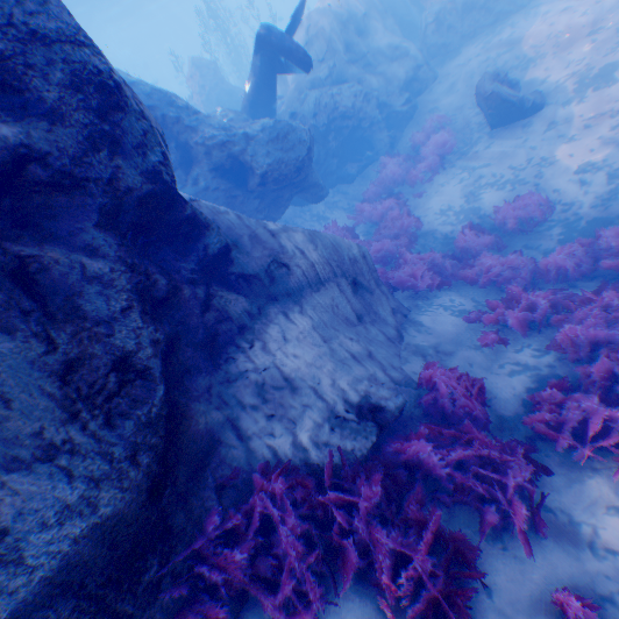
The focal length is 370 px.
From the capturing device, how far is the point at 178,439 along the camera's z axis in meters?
3.71

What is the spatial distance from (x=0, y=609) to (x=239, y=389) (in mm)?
2977

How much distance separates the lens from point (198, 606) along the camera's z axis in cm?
326

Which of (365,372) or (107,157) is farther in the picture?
(365,372)

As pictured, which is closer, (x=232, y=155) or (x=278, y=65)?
(x=232, y=155)

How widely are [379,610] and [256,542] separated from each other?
132 centimetres

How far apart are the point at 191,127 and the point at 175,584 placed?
35.4 ft

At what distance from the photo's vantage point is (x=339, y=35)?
50.9 ft

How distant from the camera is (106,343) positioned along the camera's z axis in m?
3.46

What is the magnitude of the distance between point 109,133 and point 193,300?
6.97 feet

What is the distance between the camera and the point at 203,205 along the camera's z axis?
6.21m

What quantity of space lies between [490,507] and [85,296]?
4790mm

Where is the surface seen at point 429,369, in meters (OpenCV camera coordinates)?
(1.79, 0.88, 5.46)

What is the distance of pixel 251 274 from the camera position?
6.10 metres

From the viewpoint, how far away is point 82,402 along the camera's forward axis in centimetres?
312

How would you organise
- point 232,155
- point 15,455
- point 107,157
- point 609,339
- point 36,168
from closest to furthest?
point 15,455
point 36,168
point 107,157
point 609,339
point 232,155

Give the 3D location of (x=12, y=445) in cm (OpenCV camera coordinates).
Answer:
(-207, 94, 267)

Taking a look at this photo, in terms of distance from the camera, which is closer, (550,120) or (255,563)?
(255,563)

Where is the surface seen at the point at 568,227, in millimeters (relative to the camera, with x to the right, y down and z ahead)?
(6338, -2013, 8892)

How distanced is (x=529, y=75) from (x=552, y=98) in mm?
1864

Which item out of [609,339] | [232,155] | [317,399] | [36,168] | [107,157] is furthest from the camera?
[232,155]

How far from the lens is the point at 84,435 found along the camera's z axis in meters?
3.00

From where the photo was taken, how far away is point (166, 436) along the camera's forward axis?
3.45 metres
